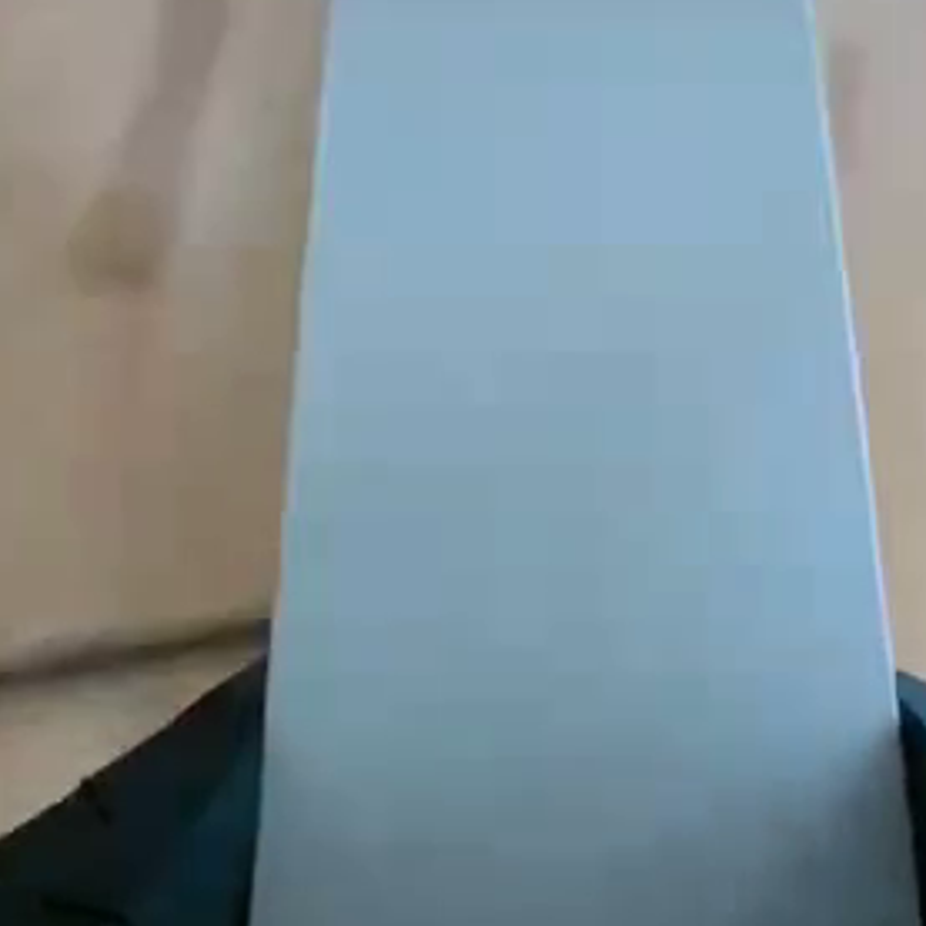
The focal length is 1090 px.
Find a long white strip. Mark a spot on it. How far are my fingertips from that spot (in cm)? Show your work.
Where the fingertips would meet: at (591, 714), depth ~ 10.9 cm
Long white strip: at (586, 920), depth ~ 7.5 cm
Forward = object depth - fingertip depth = 7.5 - 10.9 = -3.4 cm
Right of the fingertips ~ -0.4 cm
Down from the fingertips ~ 0.9 cm
Straight-line distance = sqrt(forward**2 + right**2 + down**2) = sqrt((-3.4)**2 + (-0.4)**2 + 0.9**2) = 3.5 cm
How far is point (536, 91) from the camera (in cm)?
10.3
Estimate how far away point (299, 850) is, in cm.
7.7
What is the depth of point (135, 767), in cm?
7.6
